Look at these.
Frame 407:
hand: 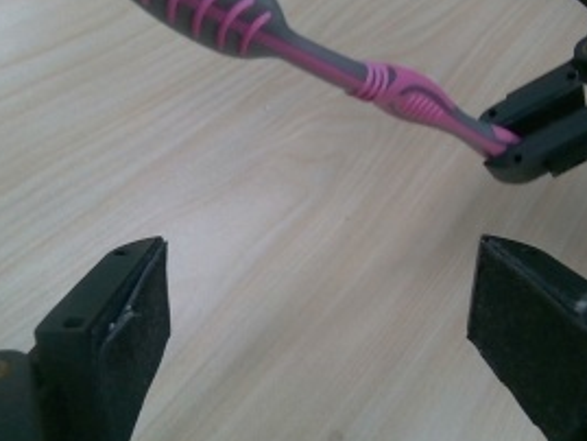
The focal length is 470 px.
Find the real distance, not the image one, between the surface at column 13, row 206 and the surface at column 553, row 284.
approximately 191 millimetres
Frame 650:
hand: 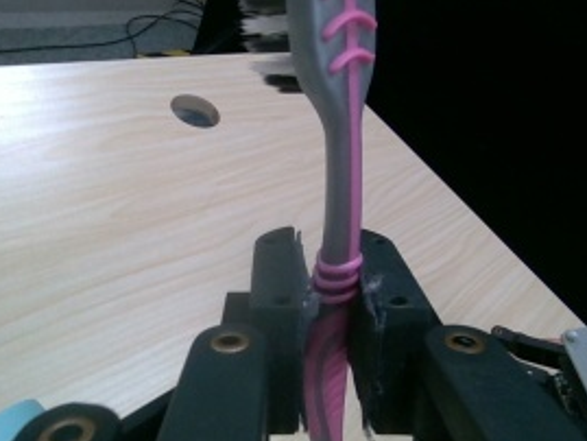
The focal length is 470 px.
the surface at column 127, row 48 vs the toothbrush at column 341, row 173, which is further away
the surface at column 127, row 48
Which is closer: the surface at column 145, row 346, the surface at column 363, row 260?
the surface at column 363, row 260
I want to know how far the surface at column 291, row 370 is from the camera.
approximately 78 millimetres
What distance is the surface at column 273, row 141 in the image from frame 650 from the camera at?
approximately 489 millimetres
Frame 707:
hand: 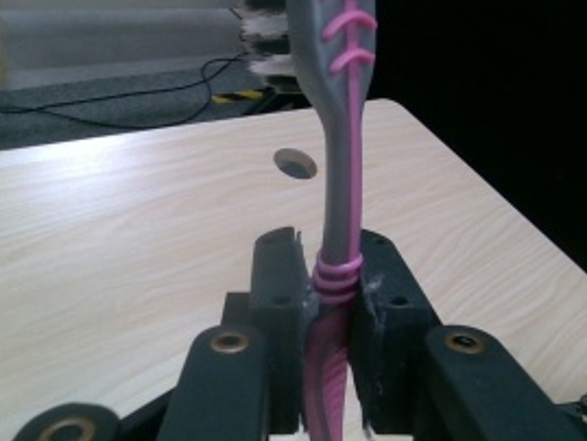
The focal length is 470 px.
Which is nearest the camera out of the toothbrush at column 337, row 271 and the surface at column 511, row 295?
the toothbrush at column 337, row 271
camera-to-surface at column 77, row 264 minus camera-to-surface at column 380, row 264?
approximately 245 millimetres
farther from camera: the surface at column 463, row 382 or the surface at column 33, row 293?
the surface at column 33, row 293
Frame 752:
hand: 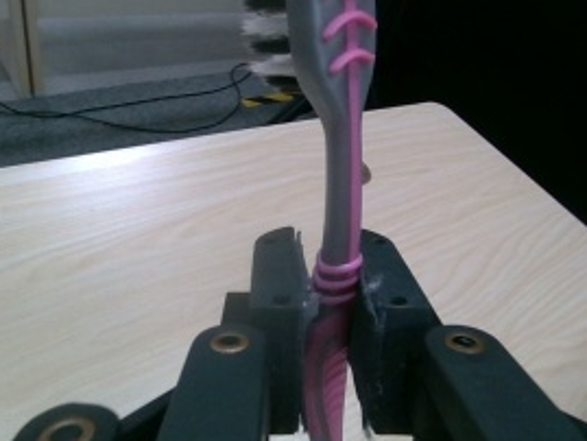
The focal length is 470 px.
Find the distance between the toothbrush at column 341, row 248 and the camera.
approximately 86 millimetres
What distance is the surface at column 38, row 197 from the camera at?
approximately 353 millimetres
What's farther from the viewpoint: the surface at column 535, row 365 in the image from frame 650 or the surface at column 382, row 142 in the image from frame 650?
the surface at column 382, row 142 in the image from frame 650
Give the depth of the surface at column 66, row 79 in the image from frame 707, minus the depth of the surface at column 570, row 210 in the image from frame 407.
1218 millimetres
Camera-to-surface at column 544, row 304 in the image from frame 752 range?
approximately 457 millimetres
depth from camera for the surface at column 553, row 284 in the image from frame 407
approximately 79 millimetres
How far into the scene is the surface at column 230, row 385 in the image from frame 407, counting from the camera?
approximately 185 millimetres
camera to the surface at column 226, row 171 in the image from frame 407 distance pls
approximately 226 millimetres
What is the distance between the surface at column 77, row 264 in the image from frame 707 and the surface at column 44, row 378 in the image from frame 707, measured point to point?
approximately 88 millimetres
